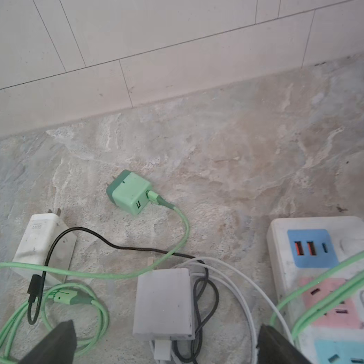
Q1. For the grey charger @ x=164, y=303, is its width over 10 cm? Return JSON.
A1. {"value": false}

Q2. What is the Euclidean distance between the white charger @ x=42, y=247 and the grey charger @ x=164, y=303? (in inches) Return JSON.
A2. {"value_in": 5.1}

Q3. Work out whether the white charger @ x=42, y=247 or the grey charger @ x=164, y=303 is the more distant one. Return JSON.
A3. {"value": "white charger"}

